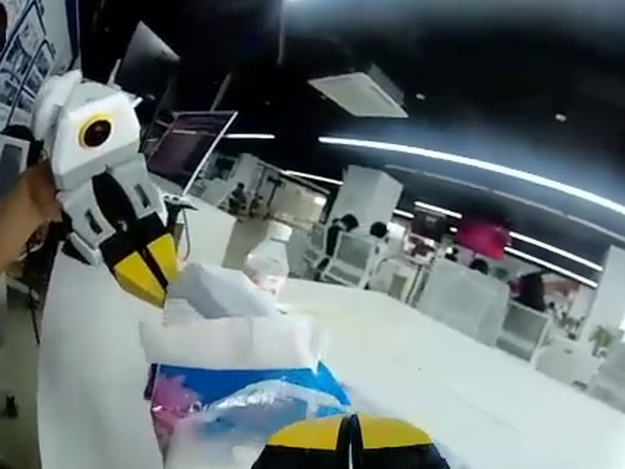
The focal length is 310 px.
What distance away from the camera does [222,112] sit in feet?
2.55

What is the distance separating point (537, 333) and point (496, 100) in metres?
2.28

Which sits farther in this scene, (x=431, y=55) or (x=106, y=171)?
(x=431, y=55)

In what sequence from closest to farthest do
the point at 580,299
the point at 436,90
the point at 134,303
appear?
the point at 134,303, the point at 436,90, the point at 580,299

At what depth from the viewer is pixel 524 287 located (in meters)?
2.27

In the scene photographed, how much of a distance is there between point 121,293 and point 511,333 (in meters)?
2.83

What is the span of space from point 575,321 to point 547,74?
4.31 meters

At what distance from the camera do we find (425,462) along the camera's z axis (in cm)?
6.4

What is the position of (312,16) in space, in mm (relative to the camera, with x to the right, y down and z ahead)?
(-63, -2152, 2519)

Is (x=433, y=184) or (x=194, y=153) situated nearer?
(x=194, y=153)

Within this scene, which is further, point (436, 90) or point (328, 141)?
point (328, 141)

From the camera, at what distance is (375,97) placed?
334.3cm

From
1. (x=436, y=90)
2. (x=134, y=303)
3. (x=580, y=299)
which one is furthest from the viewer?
(x=580, y=299)

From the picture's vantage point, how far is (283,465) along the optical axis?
6.8 centimetres

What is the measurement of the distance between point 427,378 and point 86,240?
0.57 m

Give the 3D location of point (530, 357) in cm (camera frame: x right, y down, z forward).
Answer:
(187.3, 102.3, 205.5)

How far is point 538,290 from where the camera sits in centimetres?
217.0

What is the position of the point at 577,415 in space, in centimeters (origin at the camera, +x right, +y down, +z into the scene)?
(64.7, 42.6, 45.7)

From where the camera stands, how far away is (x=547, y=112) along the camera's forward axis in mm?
2205

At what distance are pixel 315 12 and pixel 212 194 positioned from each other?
2.03 m

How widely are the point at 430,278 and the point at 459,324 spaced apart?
286 millimetres

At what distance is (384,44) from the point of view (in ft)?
8.48

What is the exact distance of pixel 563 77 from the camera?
1666 mm
